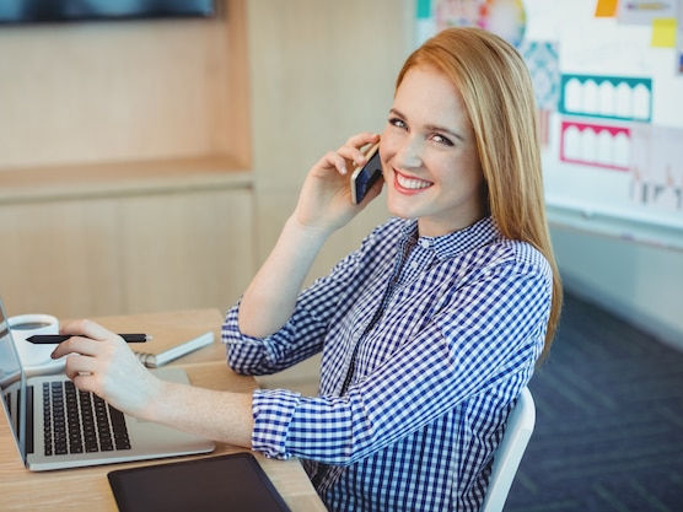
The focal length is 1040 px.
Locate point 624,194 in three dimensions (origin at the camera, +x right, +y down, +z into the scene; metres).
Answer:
(0.81, -0.18, 2.99)

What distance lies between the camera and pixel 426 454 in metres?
1.52

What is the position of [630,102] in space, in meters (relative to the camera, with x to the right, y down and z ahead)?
(0.80, -0.43, 2.89)

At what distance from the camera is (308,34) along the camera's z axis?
3.23m

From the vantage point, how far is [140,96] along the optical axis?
11.7 ft

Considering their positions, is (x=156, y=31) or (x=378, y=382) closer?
(x=378, y=382)

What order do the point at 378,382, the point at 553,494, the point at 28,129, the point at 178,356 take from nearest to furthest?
the point at 378,382 < the point at 178,356 < the point at 553,494 < the point at 28,129

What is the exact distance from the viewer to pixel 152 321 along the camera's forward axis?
2.02 metres

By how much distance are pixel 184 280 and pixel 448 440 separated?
2.00 metres

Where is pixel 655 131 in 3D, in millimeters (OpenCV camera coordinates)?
(852, -337, 2836)

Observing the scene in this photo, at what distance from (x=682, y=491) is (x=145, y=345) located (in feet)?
5.73

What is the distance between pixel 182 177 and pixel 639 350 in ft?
6.42

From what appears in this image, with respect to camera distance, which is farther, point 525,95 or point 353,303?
point 353,303

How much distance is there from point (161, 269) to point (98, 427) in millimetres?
1884

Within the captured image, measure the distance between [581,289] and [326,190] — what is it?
3251mm

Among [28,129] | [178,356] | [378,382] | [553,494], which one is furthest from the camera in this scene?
[28,129]

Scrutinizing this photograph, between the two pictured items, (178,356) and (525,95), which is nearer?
(525,95)

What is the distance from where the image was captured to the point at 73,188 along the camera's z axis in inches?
126

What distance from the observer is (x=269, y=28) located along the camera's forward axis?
319 cm

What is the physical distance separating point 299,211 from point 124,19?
184 centimetres

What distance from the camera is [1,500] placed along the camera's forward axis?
130 cm

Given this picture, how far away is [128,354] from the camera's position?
1.37m

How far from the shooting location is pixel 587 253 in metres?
4.69
